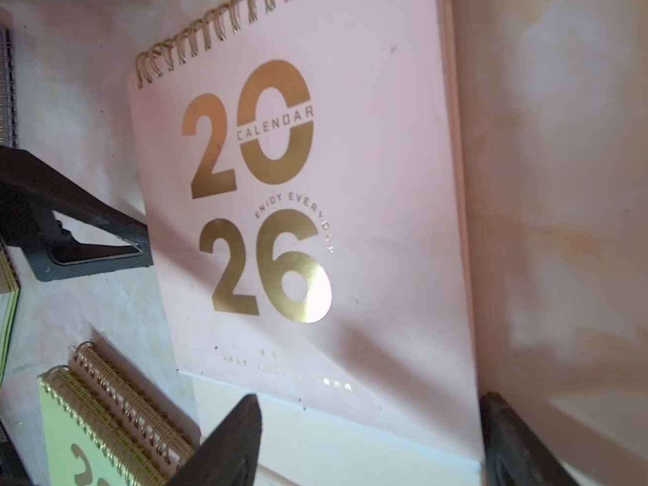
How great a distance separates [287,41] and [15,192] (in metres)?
0.137

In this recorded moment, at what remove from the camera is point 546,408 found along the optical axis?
8.7cm

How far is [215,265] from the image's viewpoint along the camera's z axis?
0.494 feet

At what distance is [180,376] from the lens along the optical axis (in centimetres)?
20.2

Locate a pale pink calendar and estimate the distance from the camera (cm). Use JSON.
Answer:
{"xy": [326, 227], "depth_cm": 10.7}

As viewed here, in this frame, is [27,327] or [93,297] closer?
[93,297]

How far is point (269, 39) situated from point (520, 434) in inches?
4.97

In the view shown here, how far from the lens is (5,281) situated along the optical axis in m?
0.363

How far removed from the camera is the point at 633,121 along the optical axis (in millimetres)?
65

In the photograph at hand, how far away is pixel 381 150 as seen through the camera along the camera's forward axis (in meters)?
0.089

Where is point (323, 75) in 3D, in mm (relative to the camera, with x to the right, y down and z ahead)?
(0, -45, 95)

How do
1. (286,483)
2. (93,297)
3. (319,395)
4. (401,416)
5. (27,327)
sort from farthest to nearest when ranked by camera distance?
1. (27,327)
2. (93,297)
3. (286,483)
4. (319,395)
5. (401,416)

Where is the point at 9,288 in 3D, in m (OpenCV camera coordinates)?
(-0.298, 0.040, 0.362)

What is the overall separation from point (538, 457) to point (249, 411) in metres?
0.072

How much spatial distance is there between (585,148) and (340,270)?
2.91 inches

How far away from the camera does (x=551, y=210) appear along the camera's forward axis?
78mm

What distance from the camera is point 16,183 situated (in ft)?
0.509

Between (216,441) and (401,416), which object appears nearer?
(216,441)
